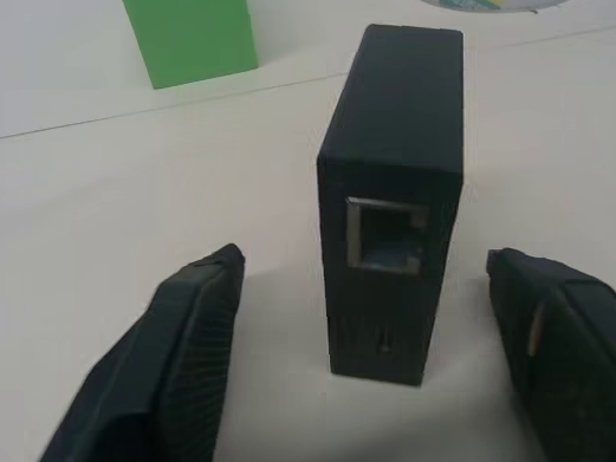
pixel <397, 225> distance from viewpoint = 70 millimetres
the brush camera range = no brush in this image
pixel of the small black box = <391, 187>
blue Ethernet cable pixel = blue Ethernet cable not visible
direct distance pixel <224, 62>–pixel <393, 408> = 169 millimetres
